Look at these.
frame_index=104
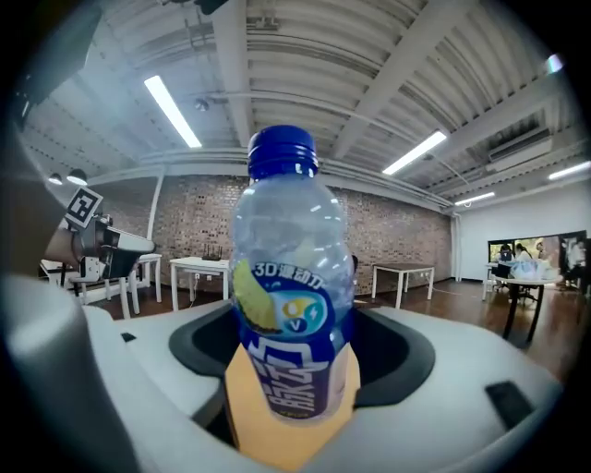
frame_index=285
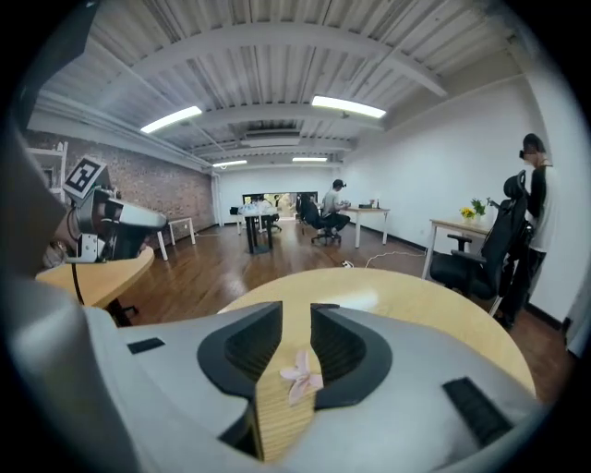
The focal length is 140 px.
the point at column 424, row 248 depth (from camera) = 223cm.
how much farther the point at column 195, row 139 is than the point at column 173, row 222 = 65cm.
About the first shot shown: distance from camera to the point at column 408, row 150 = 211cm.
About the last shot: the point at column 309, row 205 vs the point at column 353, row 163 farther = The point at column 353, row 163.
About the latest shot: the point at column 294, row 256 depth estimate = 243cm.
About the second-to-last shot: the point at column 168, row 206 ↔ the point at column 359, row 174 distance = 411cm.
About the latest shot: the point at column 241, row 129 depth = 318cm.
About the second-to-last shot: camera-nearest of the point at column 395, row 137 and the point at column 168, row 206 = The point at column 395, row 137.
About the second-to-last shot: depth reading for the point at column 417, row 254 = 326cm.
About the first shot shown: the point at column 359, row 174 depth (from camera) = 265cm.
